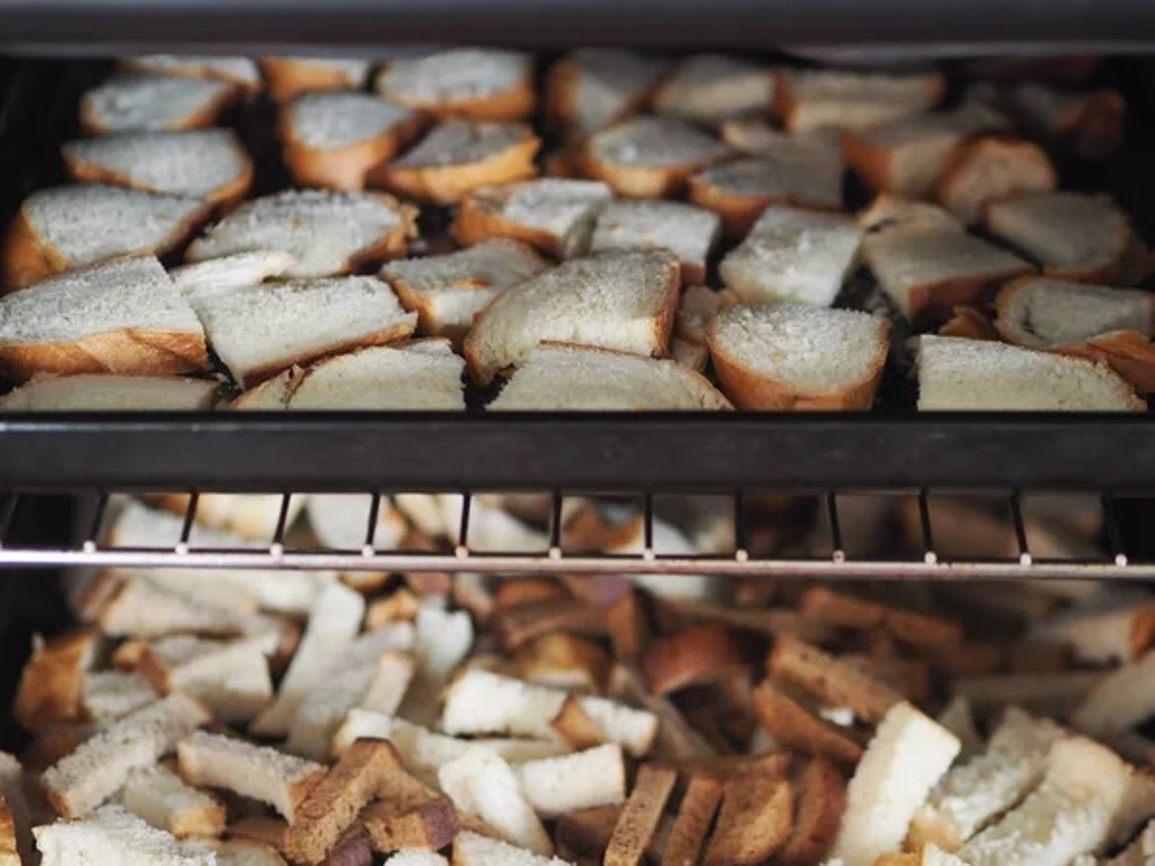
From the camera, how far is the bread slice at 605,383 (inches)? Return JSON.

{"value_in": 22.6}

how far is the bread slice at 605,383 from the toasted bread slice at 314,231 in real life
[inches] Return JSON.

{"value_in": 4.9}

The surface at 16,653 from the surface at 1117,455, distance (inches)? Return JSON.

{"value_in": 16.6}

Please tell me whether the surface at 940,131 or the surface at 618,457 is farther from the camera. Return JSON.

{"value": "surface at 940,131"}

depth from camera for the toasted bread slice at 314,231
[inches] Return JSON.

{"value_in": 25.1}

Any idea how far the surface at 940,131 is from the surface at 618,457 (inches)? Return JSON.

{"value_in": 9.1}

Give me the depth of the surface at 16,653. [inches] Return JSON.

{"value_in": 28.8}

